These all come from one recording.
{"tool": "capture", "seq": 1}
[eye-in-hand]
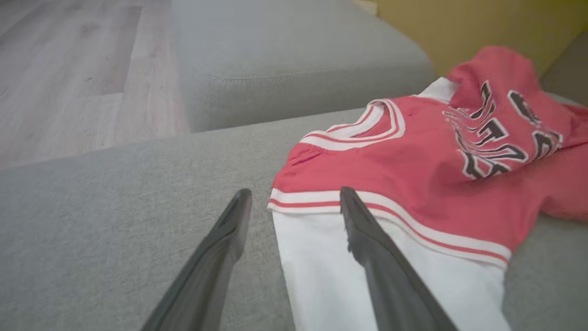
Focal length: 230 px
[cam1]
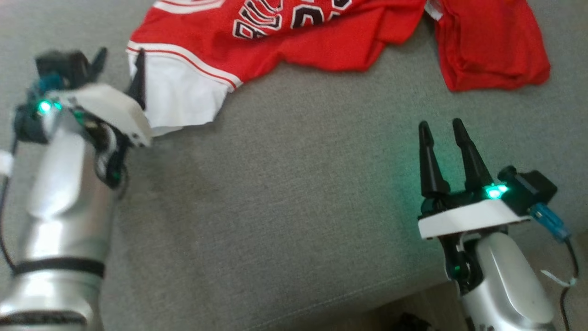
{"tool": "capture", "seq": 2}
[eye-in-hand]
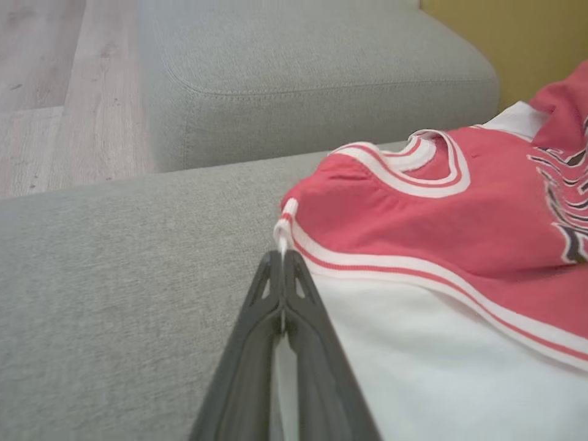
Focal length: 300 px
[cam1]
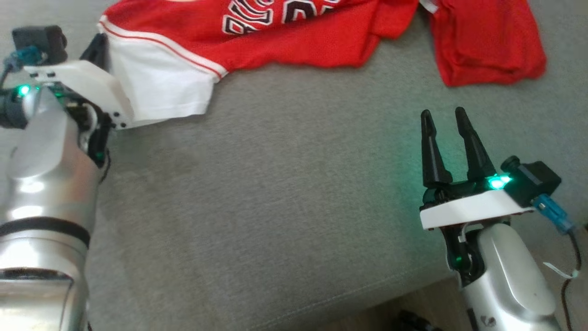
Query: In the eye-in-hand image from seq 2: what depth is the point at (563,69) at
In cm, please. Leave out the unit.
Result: 47.8
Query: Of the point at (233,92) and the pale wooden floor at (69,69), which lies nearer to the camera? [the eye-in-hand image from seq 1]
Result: point at (233,92)
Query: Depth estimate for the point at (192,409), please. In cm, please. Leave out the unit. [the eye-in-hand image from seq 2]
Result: 10.5
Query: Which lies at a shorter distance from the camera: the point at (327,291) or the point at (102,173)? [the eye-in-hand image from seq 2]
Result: point at (327,291)
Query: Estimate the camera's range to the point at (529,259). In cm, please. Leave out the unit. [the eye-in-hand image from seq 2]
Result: 14.7
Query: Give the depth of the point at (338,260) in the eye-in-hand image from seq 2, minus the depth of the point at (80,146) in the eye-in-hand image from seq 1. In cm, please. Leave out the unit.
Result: -52.5
